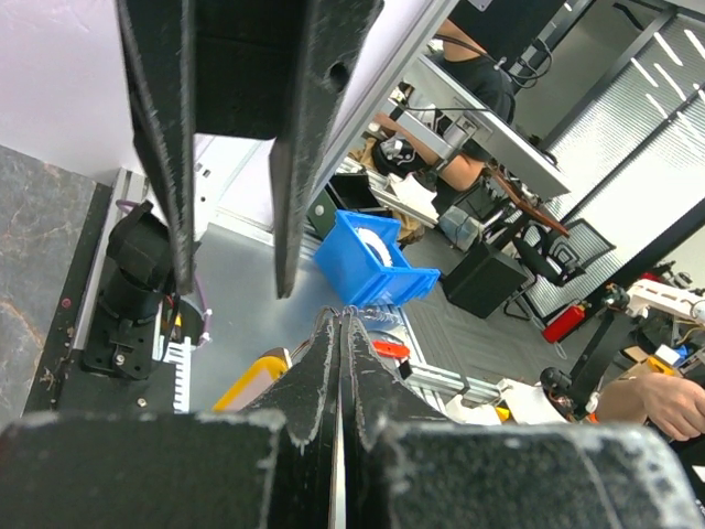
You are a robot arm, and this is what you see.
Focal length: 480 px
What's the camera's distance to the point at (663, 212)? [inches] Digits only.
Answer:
149.5
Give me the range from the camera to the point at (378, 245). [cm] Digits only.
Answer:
98.1
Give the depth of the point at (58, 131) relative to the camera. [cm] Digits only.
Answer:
70.0
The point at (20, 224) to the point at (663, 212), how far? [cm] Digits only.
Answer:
434.6
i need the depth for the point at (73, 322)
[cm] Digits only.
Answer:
52.2
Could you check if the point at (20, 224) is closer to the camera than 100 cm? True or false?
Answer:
True.
